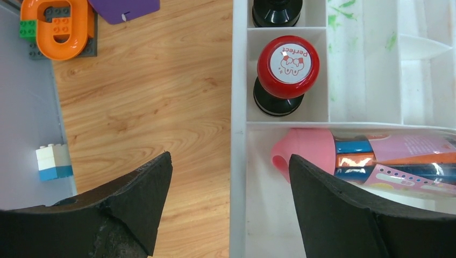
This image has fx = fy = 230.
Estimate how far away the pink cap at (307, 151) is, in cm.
16.2
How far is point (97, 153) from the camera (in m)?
0.422
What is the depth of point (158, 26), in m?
0.432
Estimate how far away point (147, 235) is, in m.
0.107
